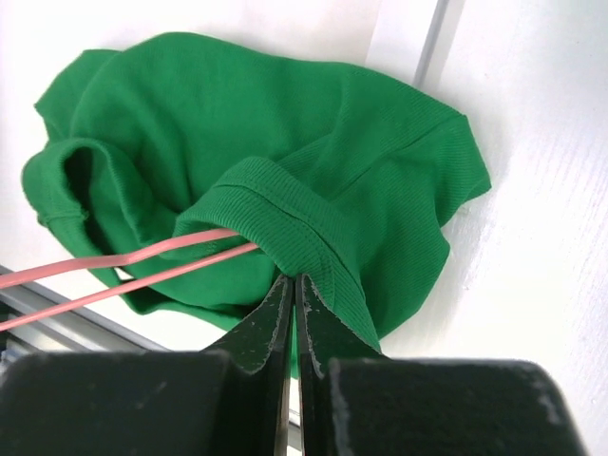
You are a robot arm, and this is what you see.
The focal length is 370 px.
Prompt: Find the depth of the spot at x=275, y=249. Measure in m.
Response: 0.141m

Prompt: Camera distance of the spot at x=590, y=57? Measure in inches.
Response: 7.2in

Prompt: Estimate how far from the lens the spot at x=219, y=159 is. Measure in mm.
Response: 237mm

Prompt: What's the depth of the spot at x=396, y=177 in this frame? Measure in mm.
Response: 185mm

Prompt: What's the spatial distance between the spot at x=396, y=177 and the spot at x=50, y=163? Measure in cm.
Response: 20.6cm

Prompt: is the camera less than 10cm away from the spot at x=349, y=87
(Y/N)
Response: N

